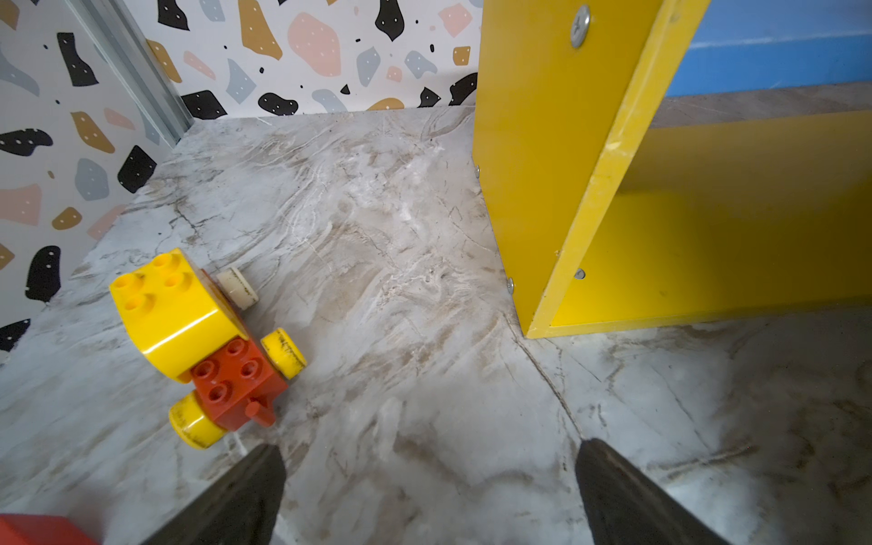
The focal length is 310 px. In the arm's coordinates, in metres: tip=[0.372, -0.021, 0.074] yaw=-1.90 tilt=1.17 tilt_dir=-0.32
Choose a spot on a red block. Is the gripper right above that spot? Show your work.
Red block: pixel (237, 381)
Going straight down, the gripper lands at: (436, 490)
Gap right in the picture ≈ -0.096 m
Gap up in the picture ≈ 0.039 m
Picture right, in the arm's axes = (cos(yaw), sin(yaw)) = (cos(-1.90), sin(-1.90)) = (-0.323, -0.946)
Picture up, in the arm's axes = (-sin(yaw), cos(yaw)) = (0.946, -0.323)
Move = gap right · picture right + gap up · picture up = -0.096 · (-0.323, -0.946) + 0.039 · (0.946, -0.323) = (0.068, 0.078) m
Target = tip + move = (0.372, -0.021) + (0.068, 0.078) = (0.440, 0.057) m
Length of the move = √(0.068² + 0.078²) = 0.103 m
Lined up (within 0.02 m)? 0.103 ≥ 0.02, so no
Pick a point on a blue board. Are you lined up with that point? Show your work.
Blue board: pixel (764, 44)
Going straight down, the gripper lands at: (436, 490)
Gap right in the picture ≈ 0.086 m
Gap up in the picture ≈ 0.069 m
Picture right, in the arm's axes = (cos(yaw), sin(yaw)) = (cos(-1.90), sin(-1.90)) = (-0.323, -0.946)
Picture up, in the arm's axes = (-sin(yaw), cos(yaw)) = (0.946, -0.323)
Move = gap right · picture right + gap up · picture up = 0.086 · (-0.323, -0.946) + 0.069 · (0.946, -0.323) = (0.037, -0.104) m
Target = tip + move = (0.372, -0.021) + (0.037, -0.104) = (0.409, -0.125) m
Length of the move = √(0.037² + (-0.104)²) = 0.110 m
Lined up (within 0.02 m)? 0.110 ≥ 0.02, so no
